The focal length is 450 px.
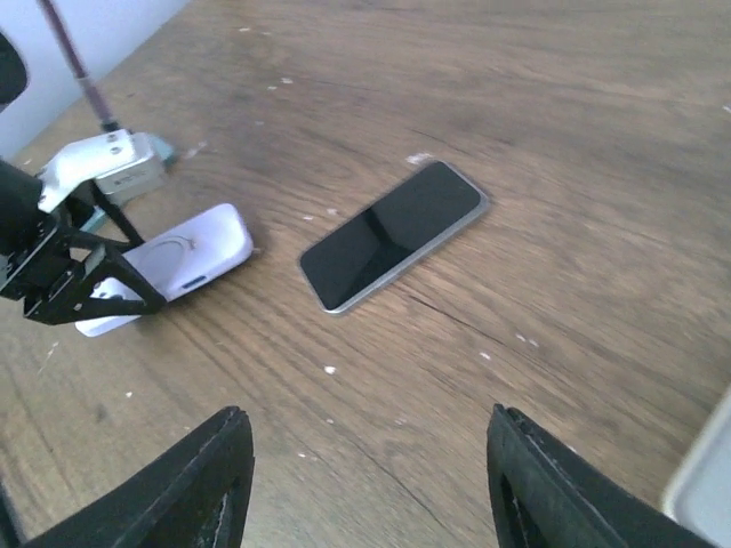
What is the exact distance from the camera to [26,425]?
14.83 inches

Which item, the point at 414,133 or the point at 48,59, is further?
the point at 48,59

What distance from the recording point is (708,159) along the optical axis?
0.299 m

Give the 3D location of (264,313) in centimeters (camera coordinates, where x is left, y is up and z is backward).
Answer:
(7.9, -3.1, -35.5)

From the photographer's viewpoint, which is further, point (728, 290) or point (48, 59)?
point (48, 59)

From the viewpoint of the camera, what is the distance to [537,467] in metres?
0.072

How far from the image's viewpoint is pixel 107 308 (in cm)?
32.3

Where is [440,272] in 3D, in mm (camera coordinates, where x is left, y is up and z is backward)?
(-56, 1, -322)

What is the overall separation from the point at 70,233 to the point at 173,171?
24.4cm

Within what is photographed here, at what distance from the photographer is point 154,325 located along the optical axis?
0.388m

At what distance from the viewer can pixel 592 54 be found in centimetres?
38.7

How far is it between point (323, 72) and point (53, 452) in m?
0.454

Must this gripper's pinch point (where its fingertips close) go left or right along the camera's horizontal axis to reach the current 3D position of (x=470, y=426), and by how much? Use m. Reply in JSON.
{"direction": "right", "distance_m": 0.061}

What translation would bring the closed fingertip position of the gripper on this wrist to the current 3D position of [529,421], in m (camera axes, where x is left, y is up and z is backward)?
(-0.030, 0.006, 0.011)

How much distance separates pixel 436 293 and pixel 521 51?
266 mm

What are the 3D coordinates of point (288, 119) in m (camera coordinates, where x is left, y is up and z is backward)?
(0.082, 0.168, -0.484)

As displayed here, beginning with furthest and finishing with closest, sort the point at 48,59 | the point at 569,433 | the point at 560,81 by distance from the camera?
the point at 48,59 > the point at 560,81 > the point at 569,433

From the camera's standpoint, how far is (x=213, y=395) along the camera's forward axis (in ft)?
1.084

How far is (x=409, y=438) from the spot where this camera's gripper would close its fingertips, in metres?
0.187

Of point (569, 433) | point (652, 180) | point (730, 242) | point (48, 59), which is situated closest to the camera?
point (569, 433)

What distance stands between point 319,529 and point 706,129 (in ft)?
1.218

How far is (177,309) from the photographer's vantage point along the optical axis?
389 millimetres

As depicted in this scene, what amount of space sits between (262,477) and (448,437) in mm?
123

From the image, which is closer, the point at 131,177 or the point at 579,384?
the point at 579,384

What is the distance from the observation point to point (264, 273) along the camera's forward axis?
37.8 centimetres

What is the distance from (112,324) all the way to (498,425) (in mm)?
351

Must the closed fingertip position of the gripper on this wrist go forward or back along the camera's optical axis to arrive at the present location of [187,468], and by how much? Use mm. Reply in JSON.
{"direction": "back", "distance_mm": 27}
